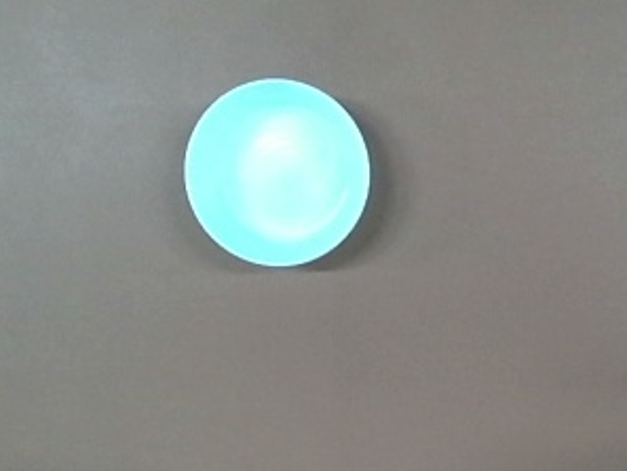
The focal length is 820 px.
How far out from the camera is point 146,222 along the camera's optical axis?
59.6 centimetres

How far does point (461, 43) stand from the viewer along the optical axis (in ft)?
1.84

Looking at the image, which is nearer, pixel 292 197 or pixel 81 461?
pixel 292 197

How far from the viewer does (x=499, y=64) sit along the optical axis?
558 mm

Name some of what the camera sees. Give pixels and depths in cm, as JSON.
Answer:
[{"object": "blue bowl", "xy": [277, 172], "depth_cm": 57.3}]

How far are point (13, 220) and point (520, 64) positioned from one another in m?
0.37

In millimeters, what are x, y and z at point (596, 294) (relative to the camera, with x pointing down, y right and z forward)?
(41, 200, 557)

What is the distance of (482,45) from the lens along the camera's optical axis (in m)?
0.56

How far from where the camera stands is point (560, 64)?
55.3 centimetres

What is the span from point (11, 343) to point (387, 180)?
0.967 feet

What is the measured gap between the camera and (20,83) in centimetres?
60.2

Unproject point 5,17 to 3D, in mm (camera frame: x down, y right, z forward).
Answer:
(-146, -207, 601)

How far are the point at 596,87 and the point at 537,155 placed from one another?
61 mm

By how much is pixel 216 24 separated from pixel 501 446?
0.36m

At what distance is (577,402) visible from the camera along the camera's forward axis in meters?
0.56

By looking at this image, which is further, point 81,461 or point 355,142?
point 81,461

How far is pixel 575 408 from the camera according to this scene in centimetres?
56.3

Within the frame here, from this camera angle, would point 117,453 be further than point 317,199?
Yes
